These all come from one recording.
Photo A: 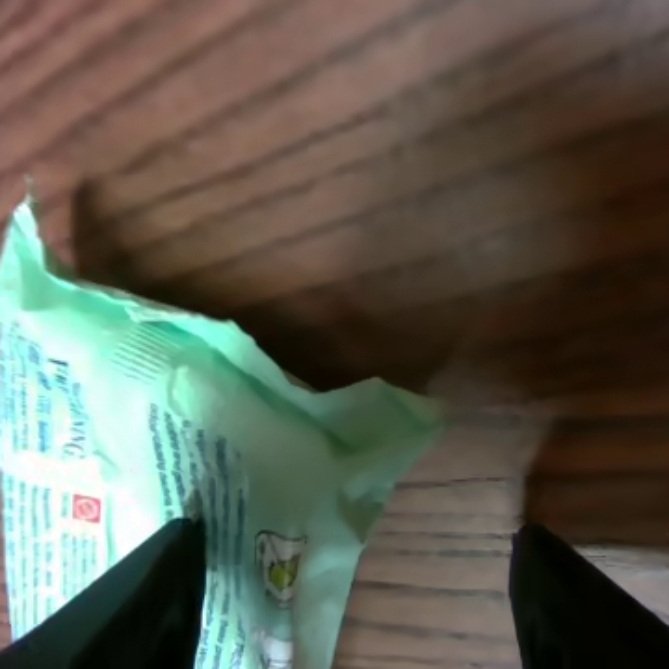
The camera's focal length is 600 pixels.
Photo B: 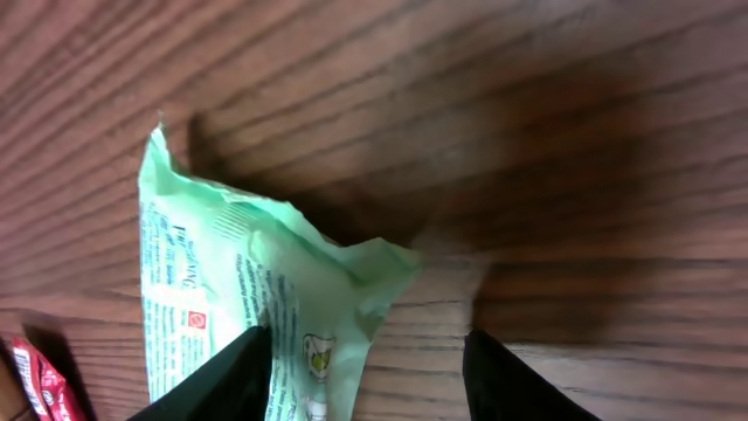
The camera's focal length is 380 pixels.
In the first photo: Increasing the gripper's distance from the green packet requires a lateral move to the right.
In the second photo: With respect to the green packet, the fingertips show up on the right side of the frame.
